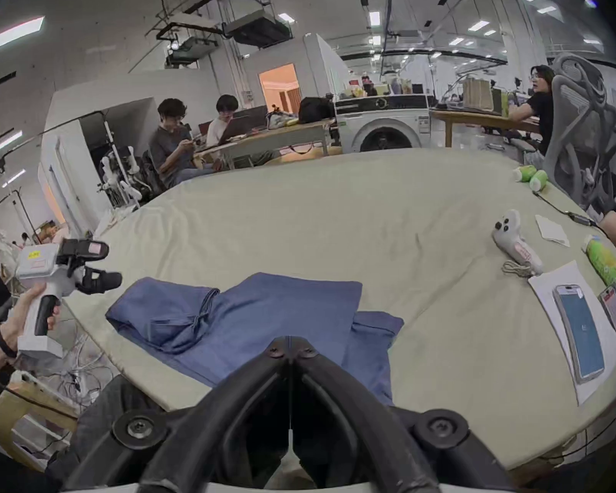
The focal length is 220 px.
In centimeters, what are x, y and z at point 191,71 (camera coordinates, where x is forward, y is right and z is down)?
(404.2, -301.7, -477.3)

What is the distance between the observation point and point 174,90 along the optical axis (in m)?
3.77

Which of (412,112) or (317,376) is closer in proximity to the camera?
(317,376)

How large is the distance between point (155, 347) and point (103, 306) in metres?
0.28

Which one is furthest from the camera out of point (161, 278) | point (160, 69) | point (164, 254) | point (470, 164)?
point (160, 69)

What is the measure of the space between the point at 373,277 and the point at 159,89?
596.6 centimetres

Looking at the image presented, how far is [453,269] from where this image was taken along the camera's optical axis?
281 millimetres

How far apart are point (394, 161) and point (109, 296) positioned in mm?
1034

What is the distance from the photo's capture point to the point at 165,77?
134.77 inches

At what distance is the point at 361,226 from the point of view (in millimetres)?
424

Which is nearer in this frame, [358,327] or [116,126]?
[358,327]

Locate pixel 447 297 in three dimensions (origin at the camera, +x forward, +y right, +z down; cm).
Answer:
(24.7, 18.4, 6.6)

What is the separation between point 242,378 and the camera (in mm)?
72

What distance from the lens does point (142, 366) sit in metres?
0.22

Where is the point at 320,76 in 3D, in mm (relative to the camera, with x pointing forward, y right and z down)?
(4777, 434, -4615)

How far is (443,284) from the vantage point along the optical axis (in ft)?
0.87

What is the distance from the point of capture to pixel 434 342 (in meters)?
0.20

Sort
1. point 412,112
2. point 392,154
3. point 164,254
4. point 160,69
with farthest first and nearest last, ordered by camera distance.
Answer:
point 160,69
point 412,112
point 392,154
point 164,254

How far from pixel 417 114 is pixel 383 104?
21.6 cm

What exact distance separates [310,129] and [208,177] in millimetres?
697

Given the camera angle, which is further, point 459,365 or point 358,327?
point 358,327

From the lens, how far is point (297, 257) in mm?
380

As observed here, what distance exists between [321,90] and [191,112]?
138.90 inches
